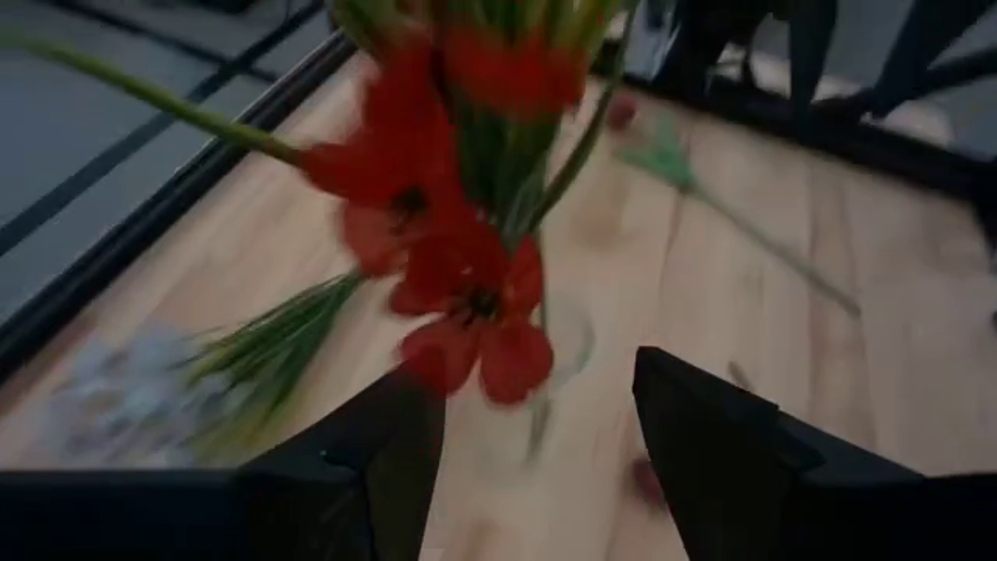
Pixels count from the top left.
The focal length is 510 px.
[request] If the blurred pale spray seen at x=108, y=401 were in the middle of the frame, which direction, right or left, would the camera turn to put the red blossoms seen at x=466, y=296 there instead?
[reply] Right
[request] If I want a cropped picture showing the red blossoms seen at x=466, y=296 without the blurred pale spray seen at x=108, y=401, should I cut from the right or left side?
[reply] Left
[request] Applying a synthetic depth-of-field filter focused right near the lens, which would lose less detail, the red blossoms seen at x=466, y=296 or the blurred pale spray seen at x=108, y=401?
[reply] The red blossoms
